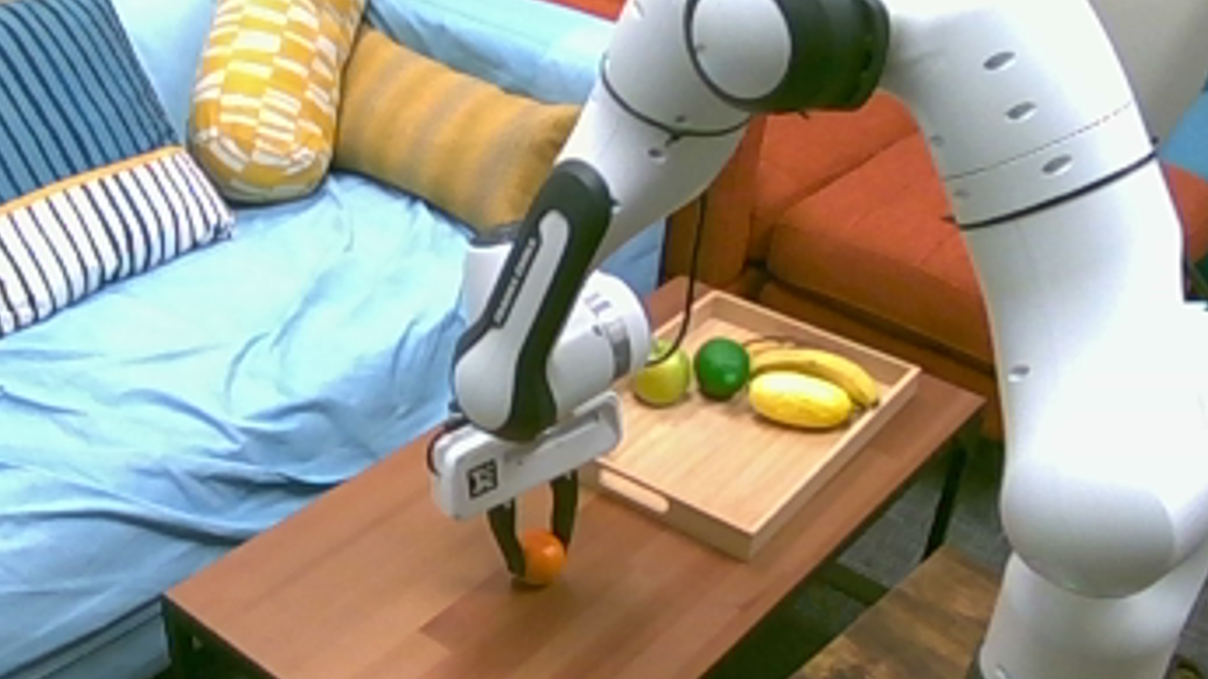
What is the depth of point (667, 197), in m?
0.978
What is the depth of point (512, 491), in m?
1.277
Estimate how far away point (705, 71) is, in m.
0.911
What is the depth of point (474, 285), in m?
1.176
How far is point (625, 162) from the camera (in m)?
0.961
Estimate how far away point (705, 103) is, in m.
0.927
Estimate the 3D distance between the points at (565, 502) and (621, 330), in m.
0.257
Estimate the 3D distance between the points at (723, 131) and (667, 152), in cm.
4.0
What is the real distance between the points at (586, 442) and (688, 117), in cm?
43.1
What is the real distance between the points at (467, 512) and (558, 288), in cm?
31.1
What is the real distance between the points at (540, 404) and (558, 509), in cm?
28.9
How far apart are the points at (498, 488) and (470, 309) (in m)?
0.176
